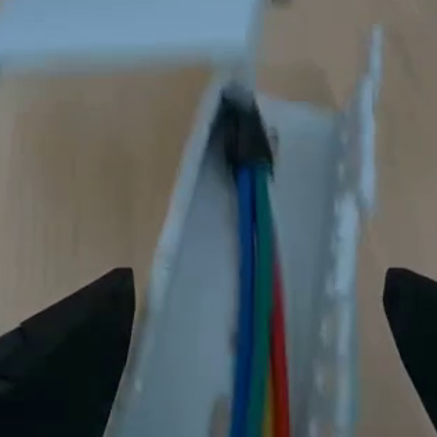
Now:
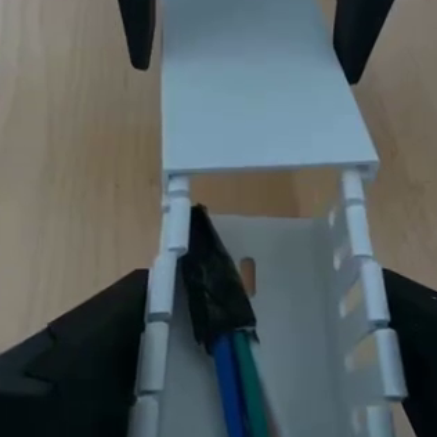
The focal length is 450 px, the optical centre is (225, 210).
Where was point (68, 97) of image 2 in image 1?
[11, 244]
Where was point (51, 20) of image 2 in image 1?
out of view
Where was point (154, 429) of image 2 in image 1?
moved
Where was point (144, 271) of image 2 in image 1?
on the gripper
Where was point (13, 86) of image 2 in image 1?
out of view
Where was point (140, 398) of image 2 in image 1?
on the gripper
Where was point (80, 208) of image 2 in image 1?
hidden
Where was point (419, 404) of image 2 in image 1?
on the gripper
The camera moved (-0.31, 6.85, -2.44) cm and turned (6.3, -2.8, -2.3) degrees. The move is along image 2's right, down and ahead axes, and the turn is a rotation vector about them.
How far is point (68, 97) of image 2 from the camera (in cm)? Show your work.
In image 1: (11, 244)
Lens distortion: small
Without the rotation = (11, 244) rotated by (-6.3, 2.8, 2.3) degrees = (33, 285)
Disparity in y = 285 - 97 = 188 px
Pixels from centre = 285 - 210 = 75 px
Depth = (focal length * move down - pixels from centre * move ahead) / disparity = (450 * 6.85 - 75 * (-2.44)) / 188 = (3082.5 - (-183)) / 188 = 3265.5 / 188 = 17.4 cm
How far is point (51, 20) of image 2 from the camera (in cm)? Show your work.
In image 1: out of view, so can't triangulate
Estimated depth ≈ 19.6 cm
